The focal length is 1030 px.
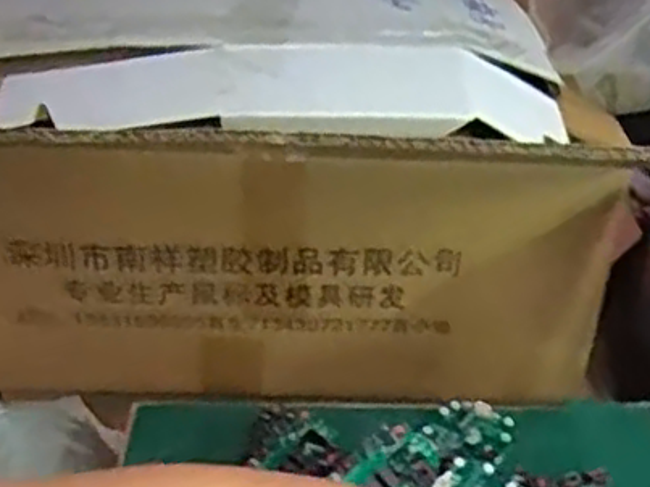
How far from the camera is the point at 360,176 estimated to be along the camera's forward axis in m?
0.656

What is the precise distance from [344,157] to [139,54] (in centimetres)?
14.1

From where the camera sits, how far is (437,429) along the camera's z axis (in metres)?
0.551

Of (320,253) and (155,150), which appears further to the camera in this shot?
(320,253)

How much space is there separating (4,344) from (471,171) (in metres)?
0.342

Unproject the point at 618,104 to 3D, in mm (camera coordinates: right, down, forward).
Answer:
(197, -94, 697)

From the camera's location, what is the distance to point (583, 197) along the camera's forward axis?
66.9cm

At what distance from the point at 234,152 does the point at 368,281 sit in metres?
0.140

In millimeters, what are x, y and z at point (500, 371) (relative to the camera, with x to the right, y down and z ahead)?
(125, 91, 730)

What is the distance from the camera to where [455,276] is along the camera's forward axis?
70.4 centimetres

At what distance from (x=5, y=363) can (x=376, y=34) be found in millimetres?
345

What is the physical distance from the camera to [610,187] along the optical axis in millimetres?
666

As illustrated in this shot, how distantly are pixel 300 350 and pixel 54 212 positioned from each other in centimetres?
20.1

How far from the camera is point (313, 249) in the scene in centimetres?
68.8

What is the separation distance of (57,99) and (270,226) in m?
0.156

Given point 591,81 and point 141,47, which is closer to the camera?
point 141,47

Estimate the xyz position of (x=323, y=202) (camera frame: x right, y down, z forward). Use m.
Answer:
(-0.001, -0.026, 0.666)

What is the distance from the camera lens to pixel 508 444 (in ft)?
1.808

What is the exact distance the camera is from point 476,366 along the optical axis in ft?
2.401

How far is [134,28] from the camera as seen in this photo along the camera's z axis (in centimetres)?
62.7

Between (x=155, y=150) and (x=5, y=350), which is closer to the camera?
(x=155, y=150)
